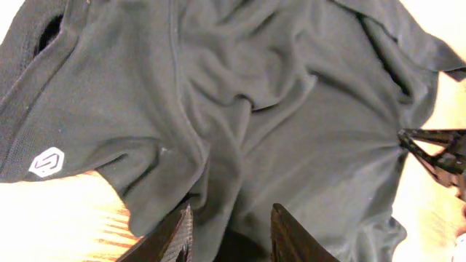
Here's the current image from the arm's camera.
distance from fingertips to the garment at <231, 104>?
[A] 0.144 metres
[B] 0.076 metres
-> [A] 0.144 metres
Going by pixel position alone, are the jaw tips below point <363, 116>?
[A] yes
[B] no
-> [A] yes
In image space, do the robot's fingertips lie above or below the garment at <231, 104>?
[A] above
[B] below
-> [B] below
